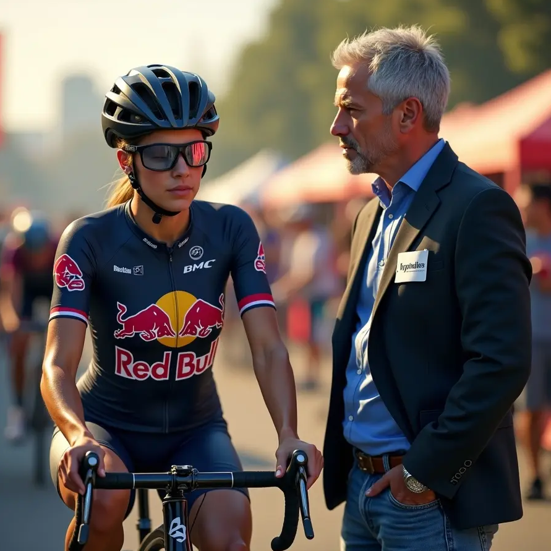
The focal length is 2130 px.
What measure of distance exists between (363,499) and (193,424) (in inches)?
29.8

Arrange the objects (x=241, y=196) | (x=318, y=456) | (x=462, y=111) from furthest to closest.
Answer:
(x=241, y=196)
(x=462, y=111)
(x=318, y=456)

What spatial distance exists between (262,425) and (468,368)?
15.9m

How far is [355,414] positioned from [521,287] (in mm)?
1078

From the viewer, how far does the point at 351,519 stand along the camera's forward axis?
741 centimetres

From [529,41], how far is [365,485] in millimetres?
61062

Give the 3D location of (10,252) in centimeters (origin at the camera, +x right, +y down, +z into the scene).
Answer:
(-245, -22, 1970)

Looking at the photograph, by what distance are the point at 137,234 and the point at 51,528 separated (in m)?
7.46

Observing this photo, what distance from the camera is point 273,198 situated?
180 ft

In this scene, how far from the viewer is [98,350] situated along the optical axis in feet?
24.2

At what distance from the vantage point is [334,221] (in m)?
44.9

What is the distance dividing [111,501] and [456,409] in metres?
1.12

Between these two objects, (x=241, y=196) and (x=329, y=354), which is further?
(x=241, y=196)

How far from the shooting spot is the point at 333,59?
7.53m

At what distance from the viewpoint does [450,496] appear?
645 cm

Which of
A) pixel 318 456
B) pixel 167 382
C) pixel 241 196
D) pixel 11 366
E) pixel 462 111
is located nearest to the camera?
pixel 318 456

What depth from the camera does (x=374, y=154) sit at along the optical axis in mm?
7199

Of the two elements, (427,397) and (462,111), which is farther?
(462,111)

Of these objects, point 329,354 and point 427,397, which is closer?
point 427,397

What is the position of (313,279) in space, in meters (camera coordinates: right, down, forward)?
(0.48, 0.06, 27.39)

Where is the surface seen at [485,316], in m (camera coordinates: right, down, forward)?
(0.61, 0.12, 6.25)

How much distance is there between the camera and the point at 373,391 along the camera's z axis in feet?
23.1

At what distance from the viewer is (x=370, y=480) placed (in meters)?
7.13
